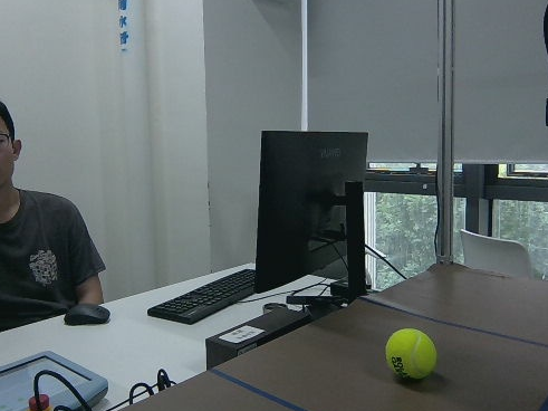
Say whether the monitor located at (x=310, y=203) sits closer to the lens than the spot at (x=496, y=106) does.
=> yes
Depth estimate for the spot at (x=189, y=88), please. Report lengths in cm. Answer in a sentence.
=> The distance from the camera to the spot at (x=189, y=88) is 236.1 cm.
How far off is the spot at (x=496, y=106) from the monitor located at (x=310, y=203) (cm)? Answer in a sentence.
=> The vector from the monitor located at (x=310, y=203) to the spot at (x=496, y=106) has a length of 148.1 cm.
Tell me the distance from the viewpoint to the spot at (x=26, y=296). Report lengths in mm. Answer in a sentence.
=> The estimated depth of the spot at (x=26, y=296) from the camera is 1422 mm.
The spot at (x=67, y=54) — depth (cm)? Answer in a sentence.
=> Along the camera's viewing axis, the spot at (x=67, y=54) is 237.6 cm out.
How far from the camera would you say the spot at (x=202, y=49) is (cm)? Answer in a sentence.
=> From the lens, the spot at (x=202, y=49) is about 229.0 cm away.
